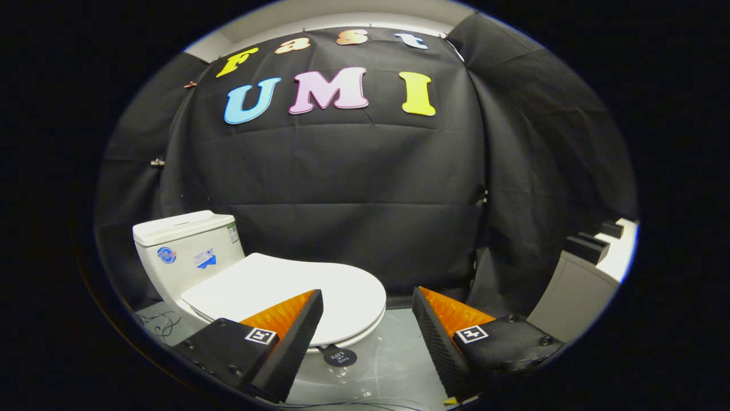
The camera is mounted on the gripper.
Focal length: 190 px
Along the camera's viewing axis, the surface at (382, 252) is 80.0 centimeters out.
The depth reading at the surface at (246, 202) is 70.1 centimeters.
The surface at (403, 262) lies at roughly 82.0 centimeters from the camera.
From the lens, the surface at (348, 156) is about 73.4 centimeters away.
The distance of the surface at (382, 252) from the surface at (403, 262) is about 11.7 centimeters.
